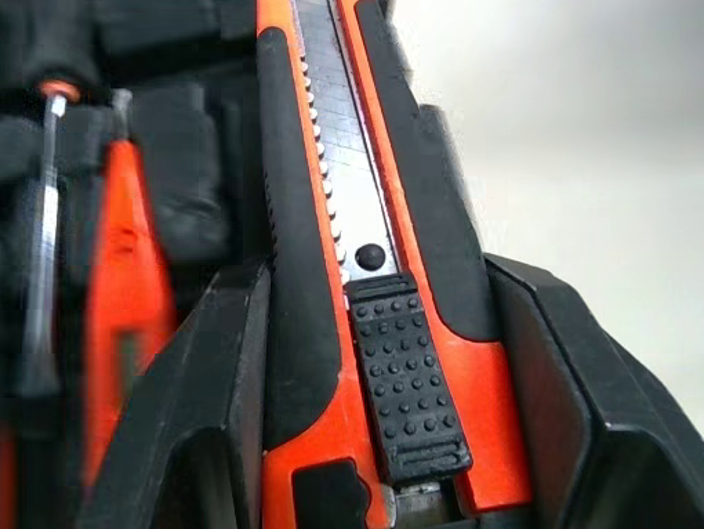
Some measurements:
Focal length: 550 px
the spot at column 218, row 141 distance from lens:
13.5 cm
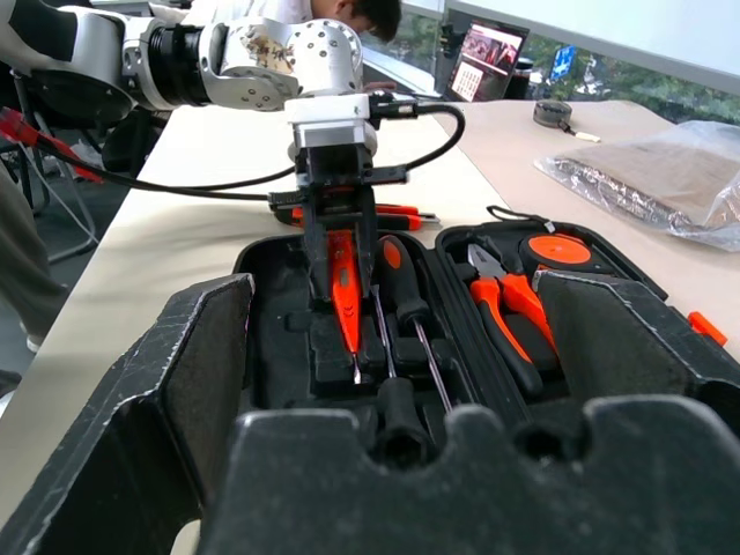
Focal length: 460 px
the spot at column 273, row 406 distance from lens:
25.2 cm
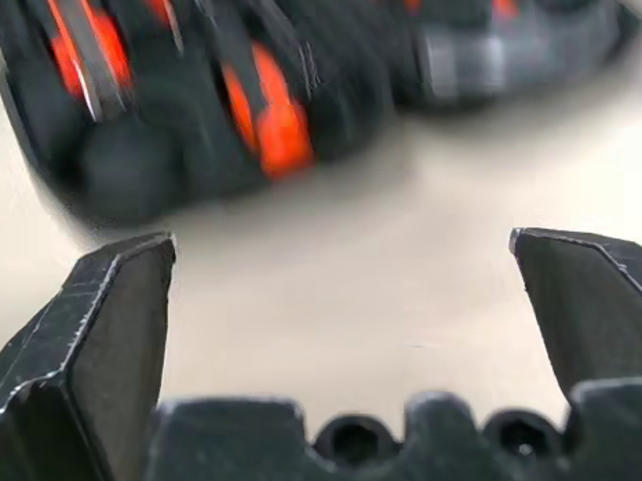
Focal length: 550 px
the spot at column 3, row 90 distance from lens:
21.7 cm
